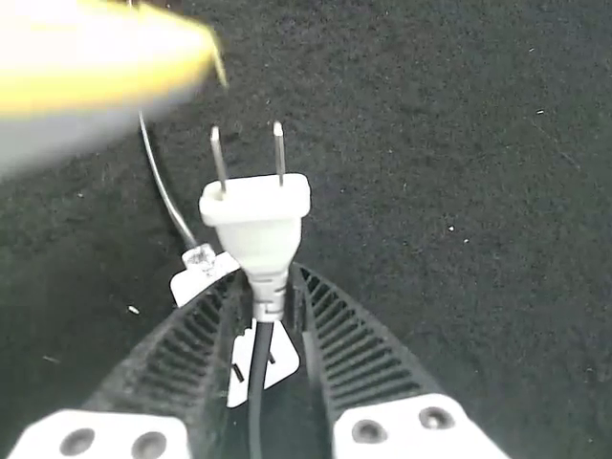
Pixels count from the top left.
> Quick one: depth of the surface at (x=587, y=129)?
228 millimetres
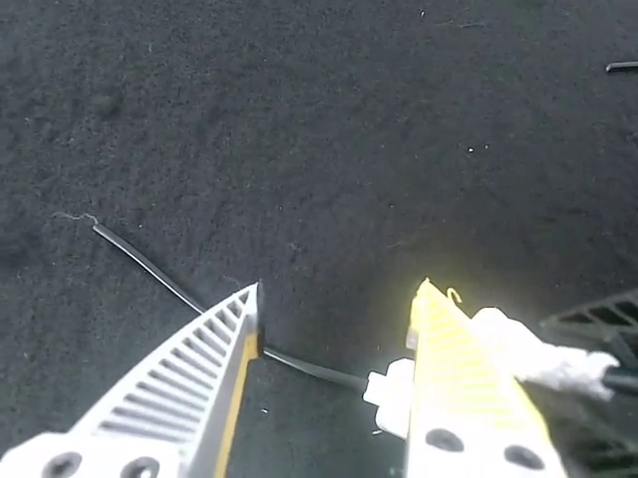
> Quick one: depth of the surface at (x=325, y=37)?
241 millimetres
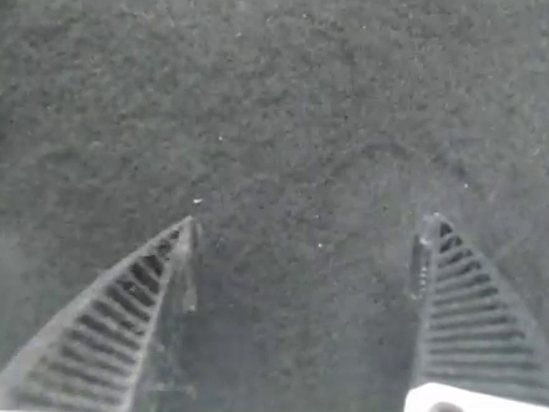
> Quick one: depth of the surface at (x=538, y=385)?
98 millimetres
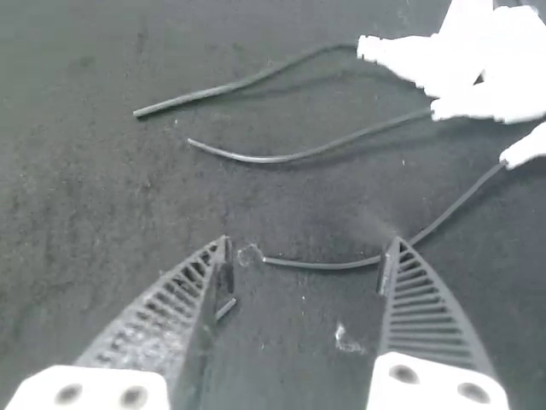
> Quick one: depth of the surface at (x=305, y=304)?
173 millimetres
